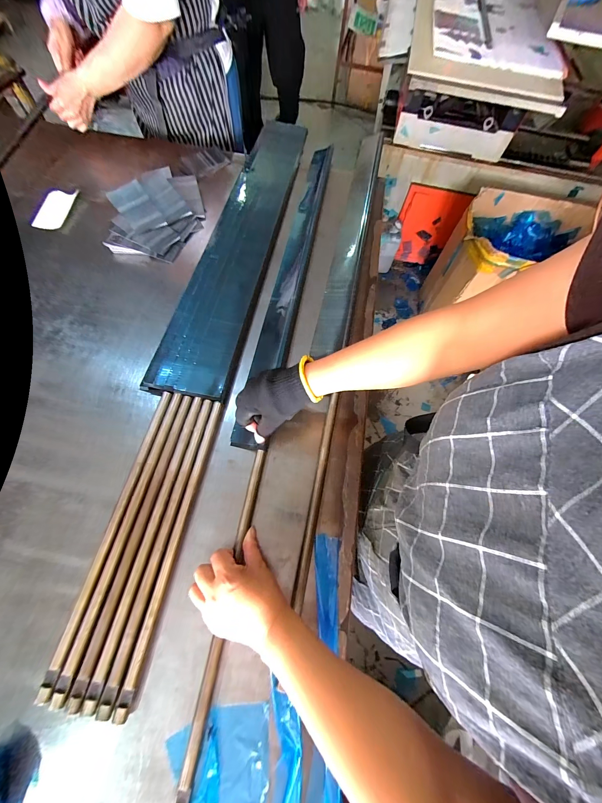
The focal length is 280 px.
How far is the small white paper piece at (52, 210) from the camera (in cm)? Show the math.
Opposite edges: (32, 226), (78, 190)
Actual size ≈ 13.7 cm
Size in the image = √((78 − 32)² + (226 − 190)²) = 58 px
Distance = focal length × actual size / size in the image = 280 × 13.7 / 58 = 66.1 cm
